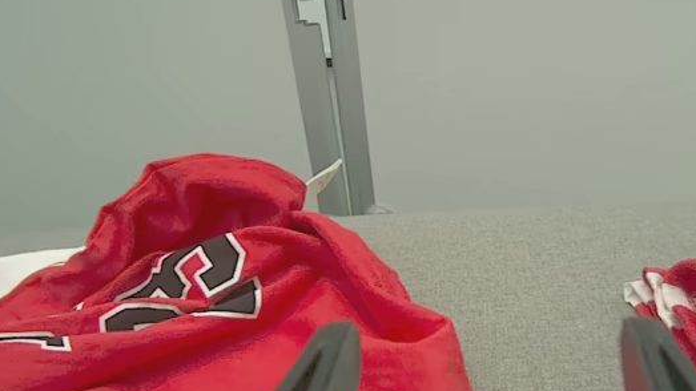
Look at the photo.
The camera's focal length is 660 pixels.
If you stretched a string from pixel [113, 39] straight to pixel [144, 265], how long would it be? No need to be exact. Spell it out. Fifty centimetres
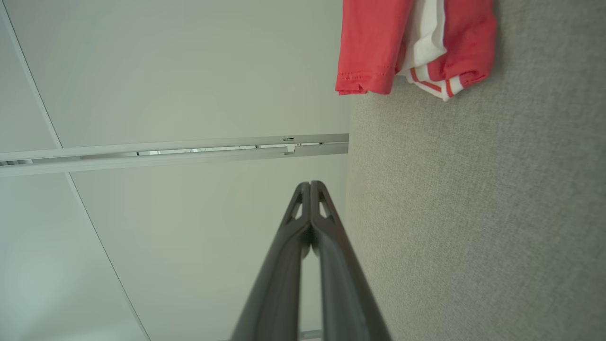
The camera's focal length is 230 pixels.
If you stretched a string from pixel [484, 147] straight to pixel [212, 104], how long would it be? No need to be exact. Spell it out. Seventy-three centimetres
